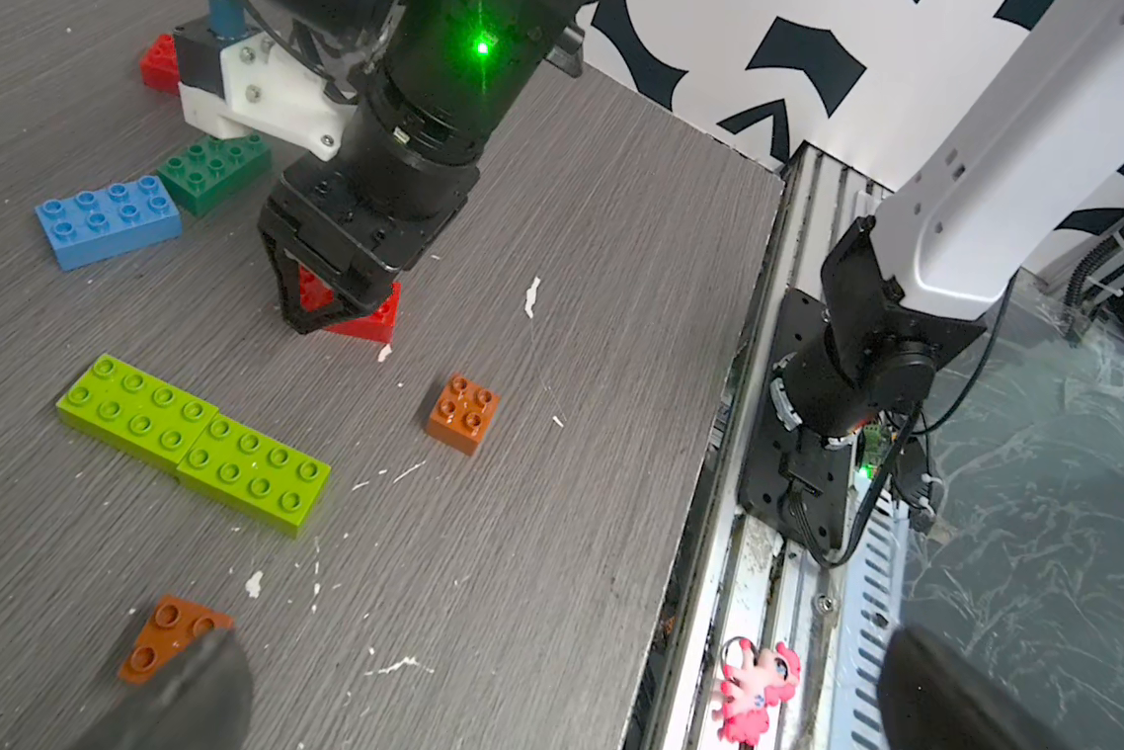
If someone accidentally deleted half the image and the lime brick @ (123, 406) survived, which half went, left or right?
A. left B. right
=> B
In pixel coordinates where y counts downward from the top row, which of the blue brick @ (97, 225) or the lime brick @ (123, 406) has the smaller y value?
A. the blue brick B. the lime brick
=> A
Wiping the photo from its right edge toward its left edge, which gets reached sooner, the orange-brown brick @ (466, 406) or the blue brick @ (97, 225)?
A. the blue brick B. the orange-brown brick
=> B
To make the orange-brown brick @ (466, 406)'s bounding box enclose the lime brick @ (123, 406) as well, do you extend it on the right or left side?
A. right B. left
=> B
